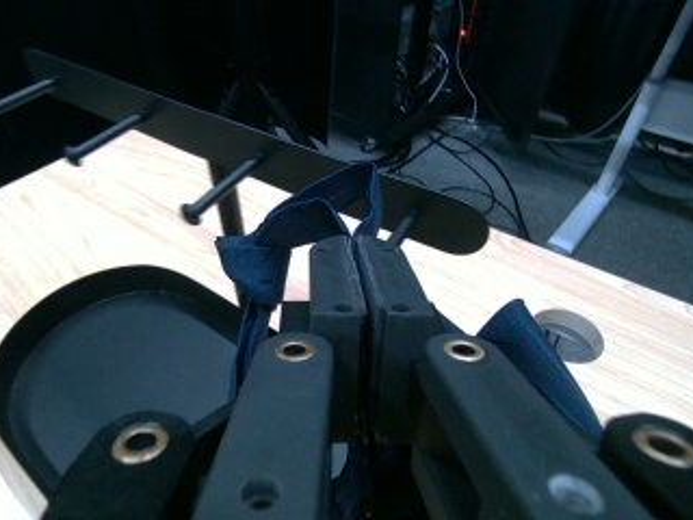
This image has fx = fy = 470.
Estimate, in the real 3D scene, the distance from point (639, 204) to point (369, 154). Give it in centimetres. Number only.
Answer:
87.3
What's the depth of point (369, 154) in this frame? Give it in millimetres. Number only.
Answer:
1694
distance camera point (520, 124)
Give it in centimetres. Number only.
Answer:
147.0
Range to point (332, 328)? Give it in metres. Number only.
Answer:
0.080
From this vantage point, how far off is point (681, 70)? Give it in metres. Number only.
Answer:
1.474
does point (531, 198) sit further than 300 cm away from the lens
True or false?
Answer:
False.
